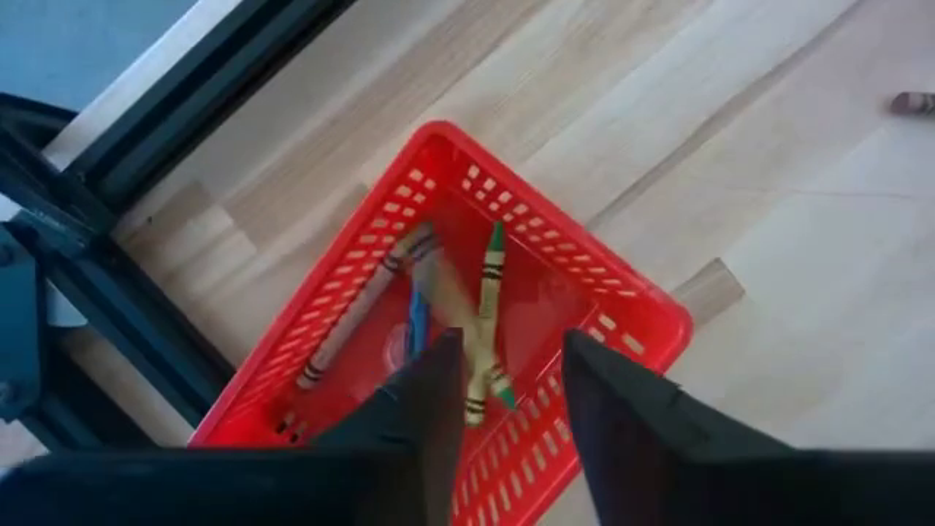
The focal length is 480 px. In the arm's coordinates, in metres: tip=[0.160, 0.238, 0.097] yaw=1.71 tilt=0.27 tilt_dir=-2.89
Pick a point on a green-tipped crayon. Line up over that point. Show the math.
Green-tipped crayon: pixel (485, 317)
Where the gripper would land: (503, 293)
Error right in the picture: about -0.007 m
Error up in the picture: about -0.010 m
Picture right, in the arm's axes = (cos(yaw), sin(yaw)) = (cos(1.71), sin(1.71)) = (-0.139, 0.990)
Picture up, in the arm's axes = (-sin(yaw), cos(yaw)) = (-0.990, -0.139)
Move = error right * picture right + error up * picture up = -0.007 * (-0.139, 0.990) + (-0.010) * (-0.990, -0.139) = (0.011, -0.006) m
New position = tip + move = (0.160, 0.238) + (0.011, -0.006) = (0.171, 0.232) m
Distance to move = sqrt(0.011^2 + (-0.006)^2) = 0.013 m
Lined up already (within 0.02 m)? 0.013 < 0.02, so yes
